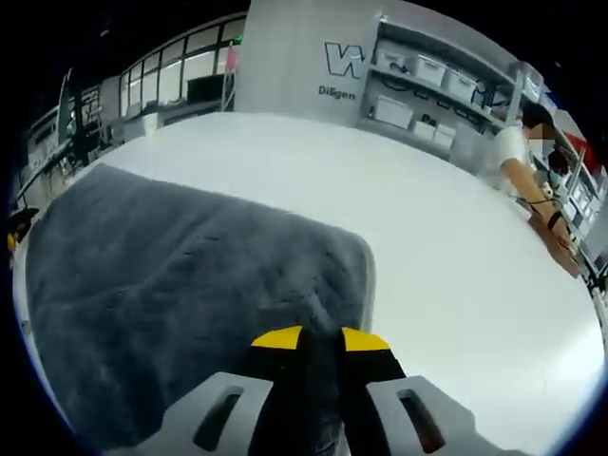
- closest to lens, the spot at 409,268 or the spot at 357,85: The spot at 409,268.
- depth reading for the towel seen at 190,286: 0.127 m.
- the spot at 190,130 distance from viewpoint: 0.525 m.
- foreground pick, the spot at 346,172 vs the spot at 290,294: The spot at 290,294.
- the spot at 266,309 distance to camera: 0.127 m.
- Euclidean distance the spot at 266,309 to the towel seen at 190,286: 0.062 m.
